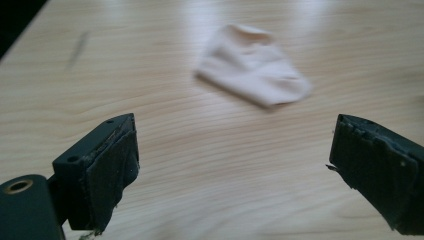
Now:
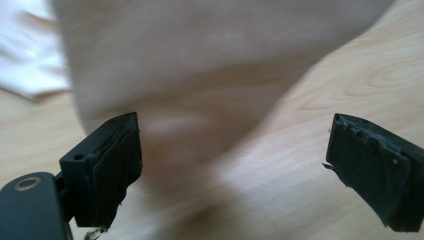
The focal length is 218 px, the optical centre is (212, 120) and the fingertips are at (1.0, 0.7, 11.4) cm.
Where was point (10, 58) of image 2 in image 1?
[236, 67]
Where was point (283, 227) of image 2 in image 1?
out of view
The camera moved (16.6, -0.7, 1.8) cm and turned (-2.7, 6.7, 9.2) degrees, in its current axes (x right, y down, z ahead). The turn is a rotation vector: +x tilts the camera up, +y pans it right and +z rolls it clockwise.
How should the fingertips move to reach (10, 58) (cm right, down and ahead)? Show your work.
In image 1: (236, 67)
Lens distortion: small
Corrected for the turn = (236, 67) rotated by (2.7, -6.7, -9.2) degrees = (201, 55)
Shift in x = 201 - 10 = 191 px
Pixels from centre = 201 - 212 = -11 px
Depth = (focal length · move right - pixels from centre · move ahead) / shift = (218 · 16.6 - (-11) · 1.8) / 191 = (3618.8 - (-19.8)) / 191 = 3638.6 / 191 = 19.1 cm
Right of the camera ≈ -17.9 cm
Down from the camera ≈ -5.5 cm
From the fingertips = (right, down, depth) - fingertips = (-17.9, -5.5, 19.1) - (1.0, 0.7, 11.4) = (-18.9, -6.2, 7.7) cm
Would the fingertips close on that exact spot? no
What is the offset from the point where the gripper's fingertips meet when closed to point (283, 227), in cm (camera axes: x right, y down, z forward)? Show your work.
In image 1: out of view, so can't triangulate
Estimated depth ≈ 12.0 cm
Right of the camera = (x - centre x) · depth / focal length = (283 - 212) · 12.0 / 218 = 3.9 cm
Down from the camera = (y - centre y) · depth / focal length = (227 - 120) · 12.0 / 218 = 5.9 cm
From the fingertips = (right, down, depth) - fingertips = (3.9, 5.9, 12.0) - (1.0, 0.7, 11.4) = (2.9, 5.2, 0.6) cm
Would the fingertips close on that exact spot? no
